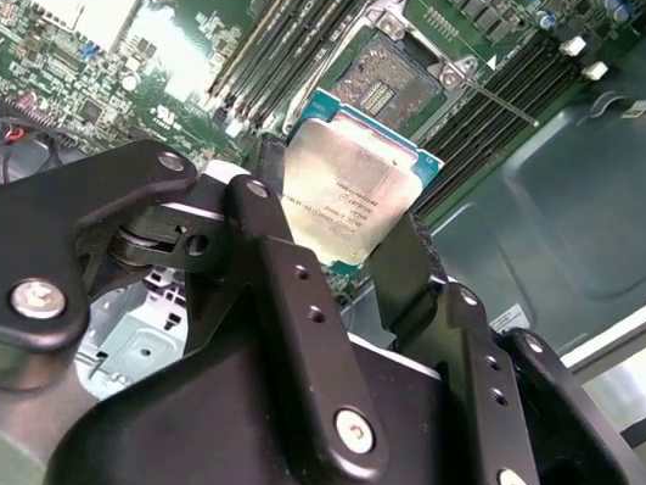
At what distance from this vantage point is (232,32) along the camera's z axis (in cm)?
26.1

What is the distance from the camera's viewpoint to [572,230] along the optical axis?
0.24 m

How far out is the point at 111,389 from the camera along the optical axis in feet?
1.02

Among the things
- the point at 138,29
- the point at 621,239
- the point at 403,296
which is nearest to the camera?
the point at 403,296

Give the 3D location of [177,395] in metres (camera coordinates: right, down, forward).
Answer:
(-0.020, 0.020, 0.064)

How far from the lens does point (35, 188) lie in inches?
3.11

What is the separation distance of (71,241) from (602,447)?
0.10 metres

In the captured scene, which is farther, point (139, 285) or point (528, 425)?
point (139, 285)

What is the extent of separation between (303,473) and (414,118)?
0.847ft

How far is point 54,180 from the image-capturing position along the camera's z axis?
0.08m

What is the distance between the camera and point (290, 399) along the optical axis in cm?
6.8

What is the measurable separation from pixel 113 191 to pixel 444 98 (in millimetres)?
237

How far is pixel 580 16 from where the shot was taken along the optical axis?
260mm

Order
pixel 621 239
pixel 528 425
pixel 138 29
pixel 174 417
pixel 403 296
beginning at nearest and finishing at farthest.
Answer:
1. pixel 174 417
2. pixel 528 425
3. pixel 403 296
4. pixel 621 239
5. pixel 138 29

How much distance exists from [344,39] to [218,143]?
0.326ft

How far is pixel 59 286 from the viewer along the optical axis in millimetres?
65

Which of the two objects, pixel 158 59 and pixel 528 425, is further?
pixel 158 59

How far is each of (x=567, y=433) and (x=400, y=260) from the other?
65 millimetres

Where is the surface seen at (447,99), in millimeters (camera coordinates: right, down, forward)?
(73, -84, 284)

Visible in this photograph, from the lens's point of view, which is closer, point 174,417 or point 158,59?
point 174,417

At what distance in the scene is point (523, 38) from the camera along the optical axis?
0.27m

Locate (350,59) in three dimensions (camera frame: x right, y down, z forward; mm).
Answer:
(16, -103, 269)

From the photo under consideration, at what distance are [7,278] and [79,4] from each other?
0.24 meters
